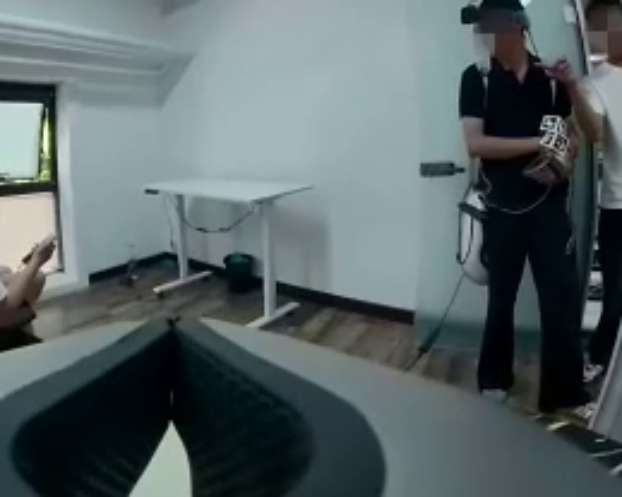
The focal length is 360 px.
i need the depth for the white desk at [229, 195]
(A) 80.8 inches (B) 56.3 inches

A

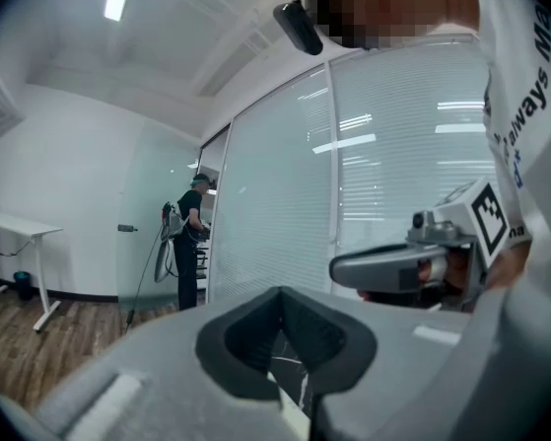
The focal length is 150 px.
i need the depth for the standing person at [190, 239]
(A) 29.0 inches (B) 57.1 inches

B

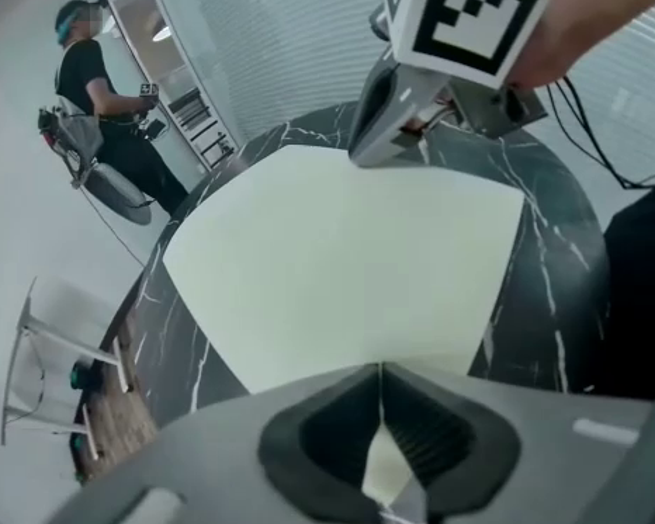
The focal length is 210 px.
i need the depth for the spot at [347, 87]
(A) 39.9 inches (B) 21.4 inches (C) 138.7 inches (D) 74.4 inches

B

